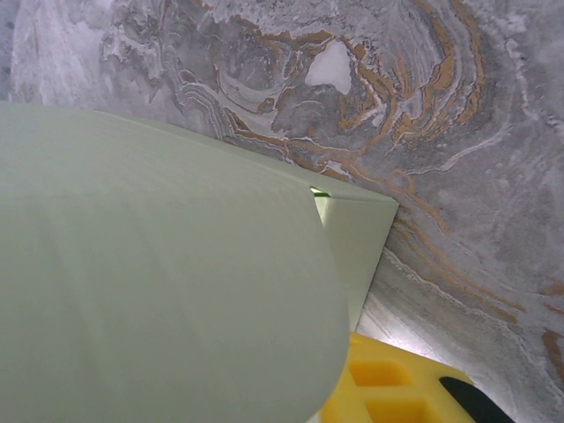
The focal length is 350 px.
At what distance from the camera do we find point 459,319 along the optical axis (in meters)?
0.10

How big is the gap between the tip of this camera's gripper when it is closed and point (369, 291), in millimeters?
38

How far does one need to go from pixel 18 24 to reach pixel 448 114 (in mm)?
546

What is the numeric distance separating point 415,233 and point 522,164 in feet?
0.11

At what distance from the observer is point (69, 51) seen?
31.2cm

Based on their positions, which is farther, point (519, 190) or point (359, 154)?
point (359, 154)

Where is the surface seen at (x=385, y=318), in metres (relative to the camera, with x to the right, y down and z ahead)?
(0.034, 0.035, 0.113)

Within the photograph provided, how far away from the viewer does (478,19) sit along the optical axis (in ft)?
0.31

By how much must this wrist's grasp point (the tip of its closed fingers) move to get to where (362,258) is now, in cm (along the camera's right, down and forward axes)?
(2.4, -2.1, 1.5)

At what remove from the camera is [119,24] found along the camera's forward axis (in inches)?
9.63

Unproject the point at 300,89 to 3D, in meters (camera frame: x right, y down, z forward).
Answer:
(0.007, -0.049, 0.136)

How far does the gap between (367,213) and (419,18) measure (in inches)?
2.49

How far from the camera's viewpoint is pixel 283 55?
142 millimetres

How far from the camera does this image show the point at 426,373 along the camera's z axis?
65mm

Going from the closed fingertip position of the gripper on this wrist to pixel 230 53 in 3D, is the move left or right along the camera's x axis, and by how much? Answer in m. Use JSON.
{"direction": "left", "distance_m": 0.026}

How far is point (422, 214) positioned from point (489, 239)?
1.9 centimetres

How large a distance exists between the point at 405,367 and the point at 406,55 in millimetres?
91

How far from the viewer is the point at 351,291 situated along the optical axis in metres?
0.11

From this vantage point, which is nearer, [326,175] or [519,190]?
[519,190]

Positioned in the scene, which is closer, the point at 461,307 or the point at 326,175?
the point at 461,307

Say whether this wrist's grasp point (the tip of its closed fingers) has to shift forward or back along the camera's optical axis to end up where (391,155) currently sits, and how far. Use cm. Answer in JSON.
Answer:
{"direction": "forward", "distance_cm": 1.9}

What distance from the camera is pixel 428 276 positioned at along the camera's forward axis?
0.10m

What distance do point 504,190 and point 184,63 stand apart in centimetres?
16.9

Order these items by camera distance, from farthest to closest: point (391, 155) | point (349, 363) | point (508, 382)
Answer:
point (391, 155)
point (508, 382)
point (349, 363)

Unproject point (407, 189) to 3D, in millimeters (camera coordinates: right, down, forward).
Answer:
(39, -7, 108)

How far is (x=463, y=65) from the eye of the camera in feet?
0.32

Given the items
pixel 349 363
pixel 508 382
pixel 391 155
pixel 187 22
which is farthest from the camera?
pixel 187 22
